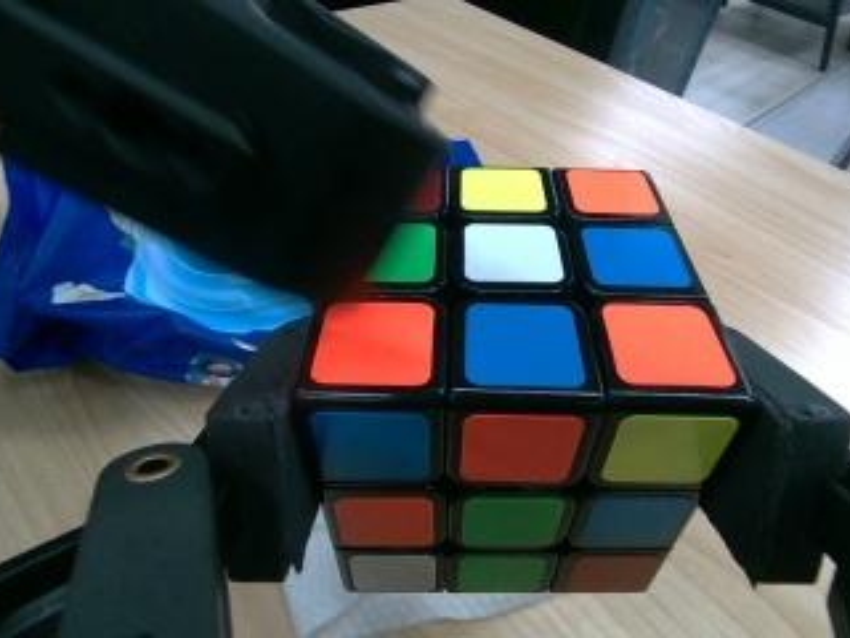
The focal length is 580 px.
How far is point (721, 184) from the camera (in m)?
0.379
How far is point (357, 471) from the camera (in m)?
0.072
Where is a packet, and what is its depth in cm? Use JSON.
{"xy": [118, 291], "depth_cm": 21.2}
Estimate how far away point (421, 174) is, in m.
0.062
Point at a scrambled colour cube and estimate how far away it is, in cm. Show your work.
Position in the image: (516, 330)
Edges: (298, 380), (742, 380)
Size in the image = 742 − 298 = 444 px
True size ≈ 5.1 cm
Distance from the camera = focal length × true size / size in the image = 580 × 5.1 / 444 = 6.7 cm
